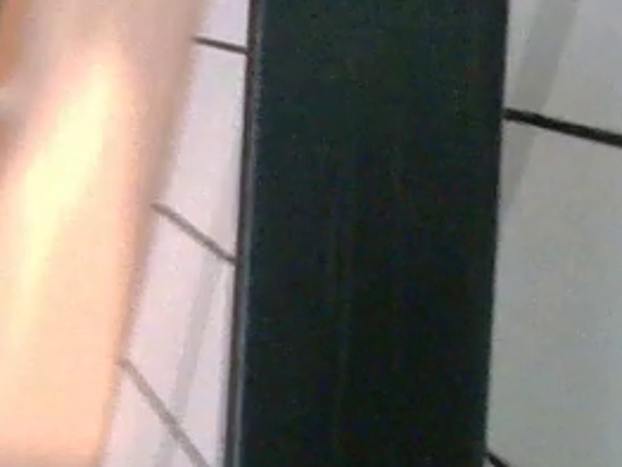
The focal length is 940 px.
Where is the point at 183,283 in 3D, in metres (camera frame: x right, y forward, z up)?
(-0.070, 0.514, -0.028)

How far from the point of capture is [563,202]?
0.891 ft

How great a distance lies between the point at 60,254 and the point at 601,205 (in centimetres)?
37.1

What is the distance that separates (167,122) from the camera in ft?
1.837

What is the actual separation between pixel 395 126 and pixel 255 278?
12 mm

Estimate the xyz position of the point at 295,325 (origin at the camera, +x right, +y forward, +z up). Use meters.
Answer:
(-0.001, 0.055, -0.006)

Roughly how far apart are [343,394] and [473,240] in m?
0.012

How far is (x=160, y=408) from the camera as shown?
518 millimetres

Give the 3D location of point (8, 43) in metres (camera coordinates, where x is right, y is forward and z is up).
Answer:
(-0.163, 0.513, 0.102)

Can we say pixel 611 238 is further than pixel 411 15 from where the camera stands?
Yes

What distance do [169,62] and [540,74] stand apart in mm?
306

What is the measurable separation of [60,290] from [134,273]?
46mm

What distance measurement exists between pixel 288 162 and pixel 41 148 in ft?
1.647

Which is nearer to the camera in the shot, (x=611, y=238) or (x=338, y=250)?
(x=338, y=250)

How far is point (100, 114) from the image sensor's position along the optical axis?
1.782 ft

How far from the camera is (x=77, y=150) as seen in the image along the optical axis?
1.778 feet

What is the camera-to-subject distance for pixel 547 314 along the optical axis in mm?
269

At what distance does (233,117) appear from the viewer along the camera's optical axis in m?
0.488

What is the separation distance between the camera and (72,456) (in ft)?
1.920

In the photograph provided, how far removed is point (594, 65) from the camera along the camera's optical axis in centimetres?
27.2
